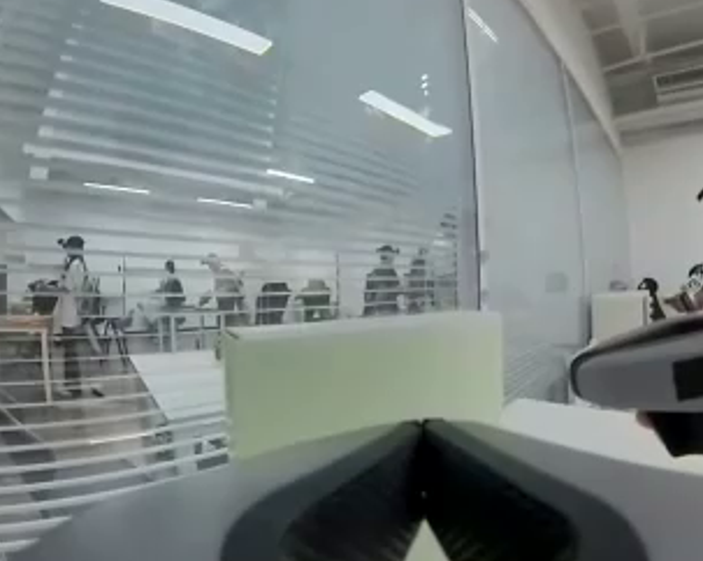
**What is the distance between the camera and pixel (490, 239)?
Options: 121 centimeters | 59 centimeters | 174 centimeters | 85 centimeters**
85 centimeters

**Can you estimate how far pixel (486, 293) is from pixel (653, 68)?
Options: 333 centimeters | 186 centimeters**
333 centimeters

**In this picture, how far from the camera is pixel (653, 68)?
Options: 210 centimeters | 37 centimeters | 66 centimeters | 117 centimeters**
210 centimeters

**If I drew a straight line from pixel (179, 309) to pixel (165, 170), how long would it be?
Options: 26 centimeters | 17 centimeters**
17 centimeters

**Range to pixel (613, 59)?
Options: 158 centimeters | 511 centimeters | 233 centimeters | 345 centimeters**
233 centimeters

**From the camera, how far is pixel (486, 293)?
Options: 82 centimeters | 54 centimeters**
82 centimeters

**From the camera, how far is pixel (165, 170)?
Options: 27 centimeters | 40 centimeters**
40 centimeters

